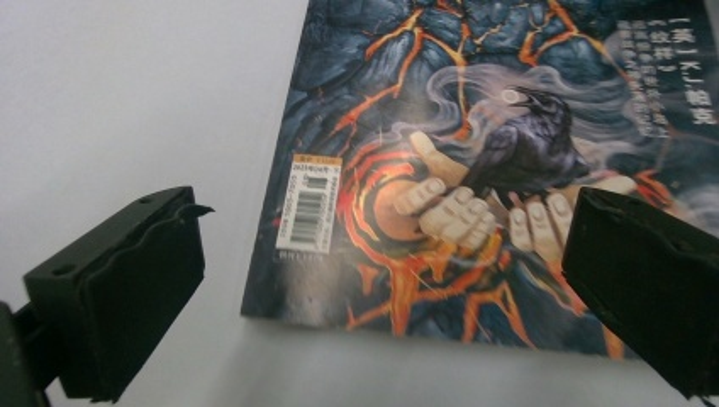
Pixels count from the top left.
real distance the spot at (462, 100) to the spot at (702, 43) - 11.3 cm
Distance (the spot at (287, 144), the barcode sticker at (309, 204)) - 2.8 cm
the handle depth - No handle visible
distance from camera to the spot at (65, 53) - 18.5 cm
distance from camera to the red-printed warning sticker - Red-printed warning sticker not found
